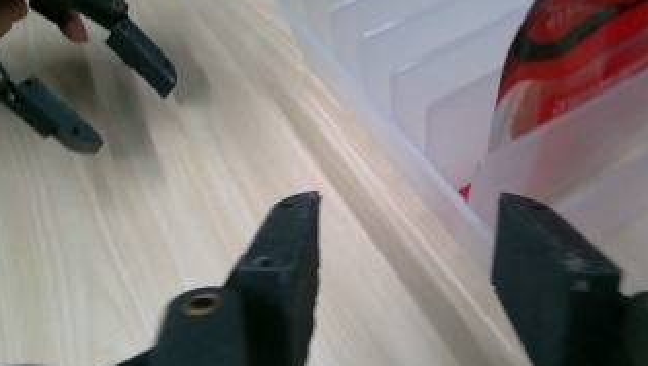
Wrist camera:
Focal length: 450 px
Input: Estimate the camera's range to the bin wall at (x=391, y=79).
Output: About 164 millimetres
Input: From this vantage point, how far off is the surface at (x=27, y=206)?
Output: About 253 millimetres
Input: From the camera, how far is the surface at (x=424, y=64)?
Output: About 167 millimetres
